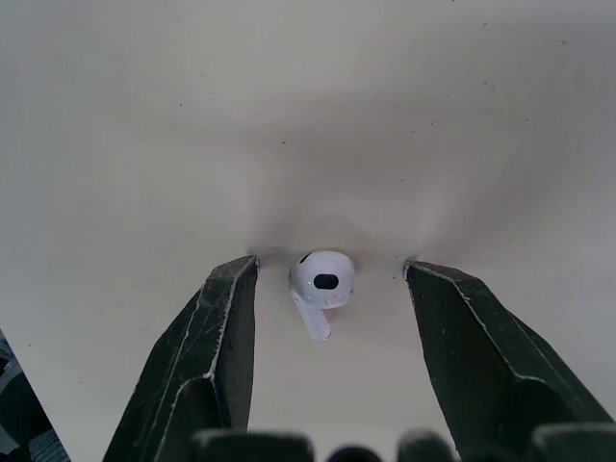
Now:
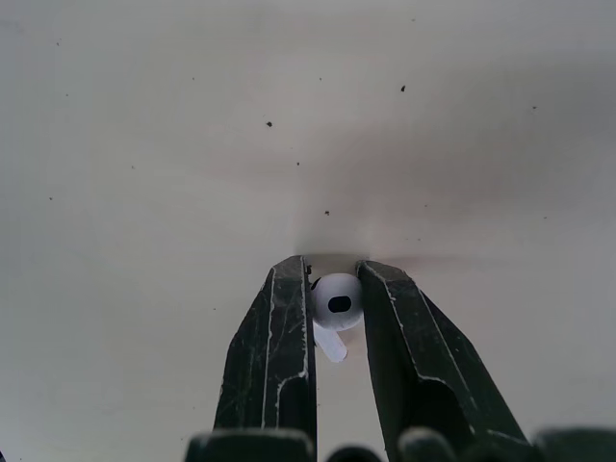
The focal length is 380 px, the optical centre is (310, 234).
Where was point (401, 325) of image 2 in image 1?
on the gripper
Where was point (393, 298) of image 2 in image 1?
on the gripper
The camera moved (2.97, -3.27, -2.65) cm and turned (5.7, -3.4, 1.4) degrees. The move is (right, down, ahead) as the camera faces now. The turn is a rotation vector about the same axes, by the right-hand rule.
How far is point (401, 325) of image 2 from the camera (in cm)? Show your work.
Same point in image 1: it moves with the camera, so can't triangulate
Estimated depth ≈ 6.8 cm
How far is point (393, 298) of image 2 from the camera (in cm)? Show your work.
Same point in image 1: it moves with the camera, so can't triangulate
Estimated depth ≈ 7.5 cm
